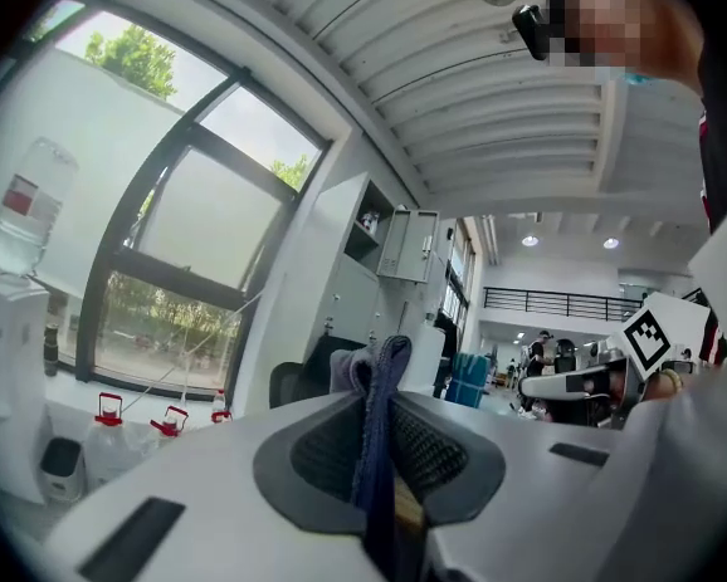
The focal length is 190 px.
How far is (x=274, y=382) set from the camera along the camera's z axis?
0.579 m

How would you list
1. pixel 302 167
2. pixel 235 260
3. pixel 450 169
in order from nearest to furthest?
pixel 235 260 < pixel 302 167 < pixel 450 169

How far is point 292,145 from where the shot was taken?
4.441 feet

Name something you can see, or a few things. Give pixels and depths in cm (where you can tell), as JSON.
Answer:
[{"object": "cloth", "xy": [362, 363]}, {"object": "chair", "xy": [297, 380], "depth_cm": 62.7}]

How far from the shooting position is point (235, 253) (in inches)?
46.86

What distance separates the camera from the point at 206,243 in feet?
3.416

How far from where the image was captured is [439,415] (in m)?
0.071

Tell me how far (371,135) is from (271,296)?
5.333 feet

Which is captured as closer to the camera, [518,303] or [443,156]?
[443,156]

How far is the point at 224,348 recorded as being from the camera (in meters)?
1.108

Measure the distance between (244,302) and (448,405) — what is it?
136.7 cm

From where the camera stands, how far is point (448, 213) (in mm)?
2138

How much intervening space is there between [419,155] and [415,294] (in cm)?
156.5

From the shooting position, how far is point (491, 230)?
18.058ft

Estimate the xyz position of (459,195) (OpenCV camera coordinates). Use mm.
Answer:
(1116, -1139, 1971)

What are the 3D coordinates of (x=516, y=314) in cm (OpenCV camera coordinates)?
(569.9, 85.0, 589.9)

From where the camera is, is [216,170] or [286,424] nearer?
[286,424]

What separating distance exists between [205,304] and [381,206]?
1.245 m
